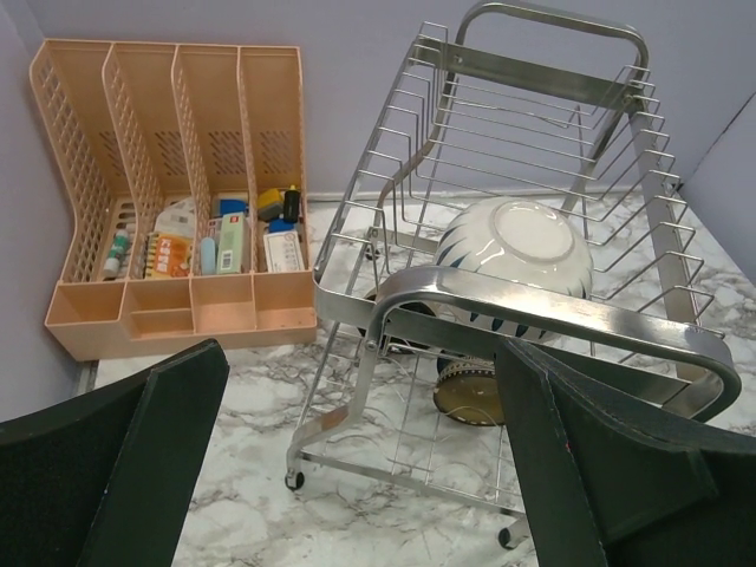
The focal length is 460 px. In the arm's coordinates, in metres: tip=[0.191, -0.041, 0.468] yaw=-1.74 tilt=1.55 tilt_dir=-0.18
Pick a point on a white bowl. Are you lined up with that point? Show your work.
White bowl: pixel (513, 239)
Spot straight below the gripper: (332, 565)
Error right in the picture ≈ 0.098 m
Error up in the picture ≈ 0.126 m
Picture right, in the arm's axes = (cos(yaw), sin(yaw)) = (cos(-1.74), sin(-1.74)) = (-0.168, -0.986)
Picture up, in the arm's axes = (-sin(yaw), cos(yaw)) = (0.986, -0.168)
Move = error right × picture right + error up × picture up = 0.098 × (-0.168, -0.986) + 0.126 × (0.986, -0.168) = (0.108, -0.118) m
Goal = tip + move = (0.191, -0.041) + (0.108, -0.118) = (0.299, -0.159) m
Distance to move = √(0.108² + (-0.118)²) = 0.160 m
Lined up (within 0.02 m)? 0.160 ≥ 0.02, so no
